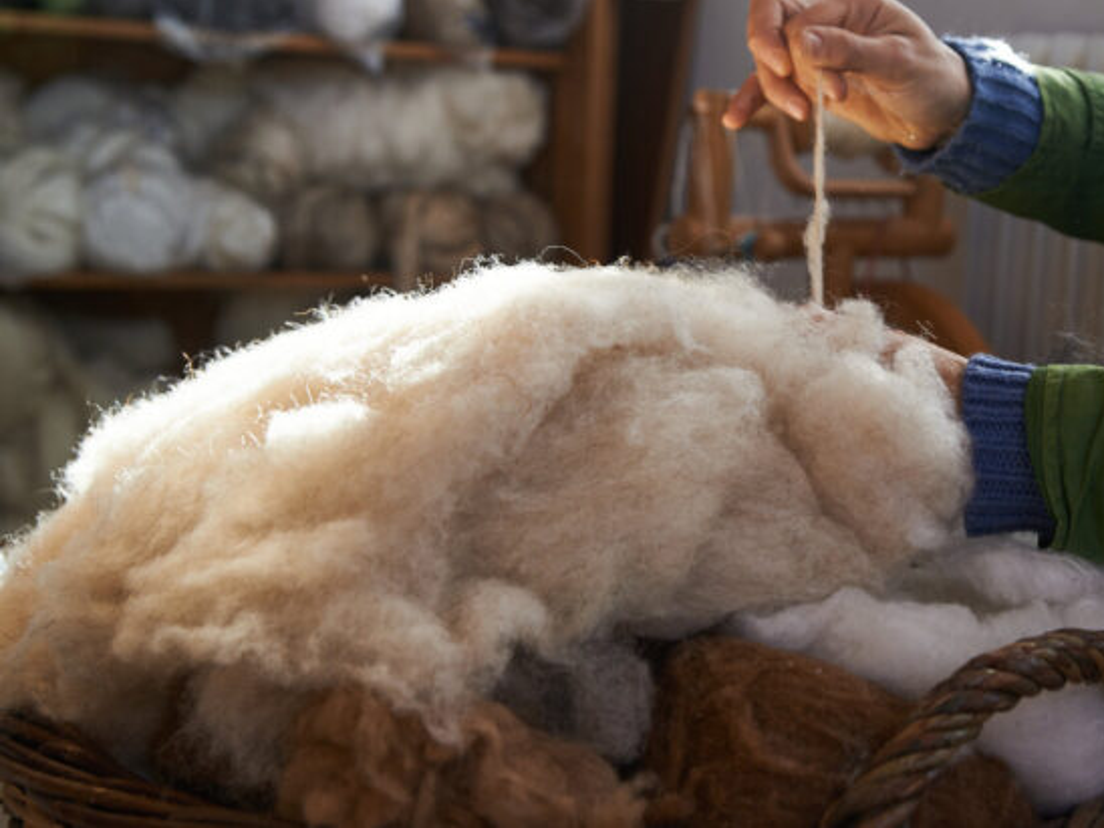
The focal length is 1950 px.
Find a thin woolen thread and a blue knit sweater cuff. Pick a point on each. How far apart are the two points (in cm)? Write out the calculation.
Thin woolen thread: pixel (816, 206), depth ≈ 96.8 cm
Blue knit sweater cuff: pixel (1002, 452), depth ≈ 82.0 cm
Difference in the image plane ≈ 13.7 cm
Depth difference = 96.8 - 82.0 = 14.8 cm
Distance = sqrt(difference in the image plane^2 + depth difference^2) = sqrt(13.7^2 + 14.8^2) = 20.2 cm
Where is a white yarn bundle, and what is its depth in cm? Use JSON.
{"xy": [1004, 615], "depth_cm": 81.2}
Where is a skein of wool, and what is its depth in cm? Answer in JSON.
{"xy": [379, 127], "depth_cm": 219.2}
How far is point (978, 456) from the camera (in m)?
0.82
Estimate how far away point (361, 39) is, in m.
2.14
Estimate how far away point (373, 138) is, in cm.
219.2
